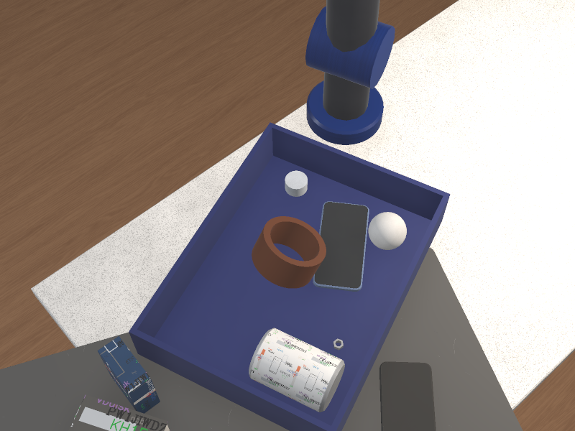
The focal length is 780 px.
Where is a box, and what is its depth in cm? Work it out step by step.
Location: (129, 375)
Edge pixels: (117, 384), (142, 366)
Size in the image = sqrt((142 - 117)**2 + (384 - 366)**2) = 31 px
Real size ~ 3.8 cm
Distance from the camera = focal length * real size / size in the image = 780 * 3.8 / 31 = 95.6 cm
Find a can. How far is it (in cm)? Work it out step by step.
Location: (296, 369)
Edge pixels: (255, 349), (335, 388)
Size in the image = sqrt((335 - 255)**2 + (388 - 349)**2) = 89 px
Real size ~ 11.5 cm
Distance from the camera = focal length * real size / size in the image = 780 * 11.5 / 89 = 100.8 cm
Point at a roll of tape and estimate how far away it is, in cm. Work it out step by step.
Location: (295, 240)
Edge pixels: (259, 236), (317, 268)
Size in the image = sqrt((317 - 259)**2 + (268 - 236)**2) = 66 px
Real size ~ 9.3 cm
Distance from the camera = focal length * real size / size in the image = 780 * 9.3 / 66 = 109.9 cm
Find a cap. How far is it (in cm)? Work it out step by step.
Location: (296, 183)
Edge pixels: (296, 171), (296, 196)
Size in the image = 196 - 171 = 25 px
Real size ~ 4.0 cm
Distance from the camera = focal length * real size / size in the image = 780 * 4.0 / 25 = 124.8 cm
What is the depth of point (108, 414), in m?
1.004
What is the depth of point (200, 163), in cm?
244.4
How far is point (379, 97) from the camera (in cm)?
129.6
